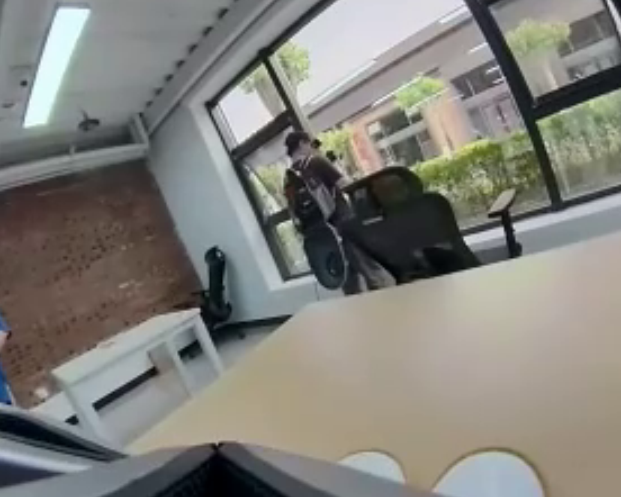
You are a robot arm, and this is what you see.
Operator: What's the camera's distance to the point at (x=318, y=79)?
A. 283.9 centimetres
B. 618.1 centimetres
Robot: A.
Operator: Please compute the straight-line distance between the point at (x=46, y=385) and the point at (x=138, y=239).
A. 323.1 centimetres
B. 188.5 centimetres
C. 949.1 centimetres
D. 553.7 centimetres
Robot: B.
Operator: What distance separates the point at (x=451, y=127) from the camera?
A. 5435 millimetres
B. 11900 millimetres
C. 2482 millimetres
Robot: C.
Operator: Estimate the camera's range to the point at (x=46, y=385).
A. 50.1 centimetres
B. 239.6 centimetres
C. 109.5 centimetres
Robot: B.
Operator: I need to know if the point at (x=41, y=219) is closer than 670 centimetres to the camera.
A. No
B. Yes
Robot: B.
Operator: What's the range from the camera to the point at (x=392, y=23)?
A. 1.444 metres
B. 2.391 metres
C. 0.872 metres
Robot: B.
